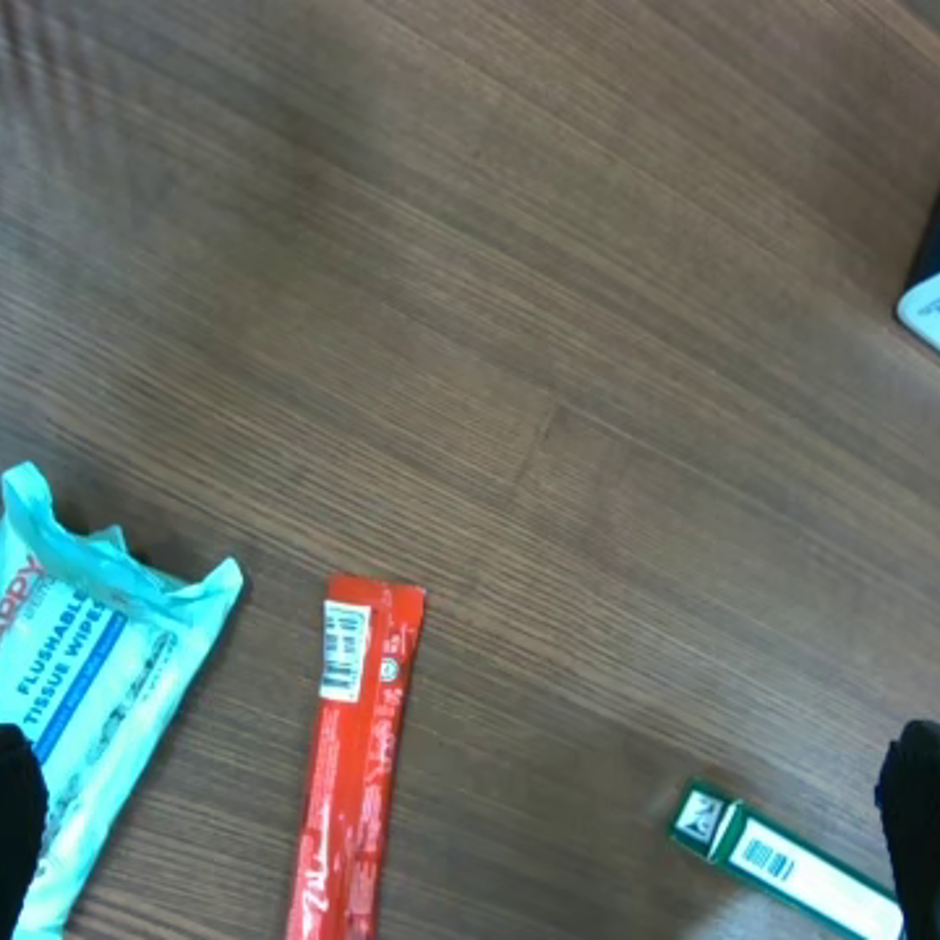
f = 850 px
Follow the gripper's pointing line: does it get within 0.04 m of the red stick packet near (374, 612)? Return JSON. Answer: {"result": false}
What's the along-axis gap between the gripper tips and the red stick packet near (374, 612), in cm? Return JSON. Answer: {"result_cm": 17.4}
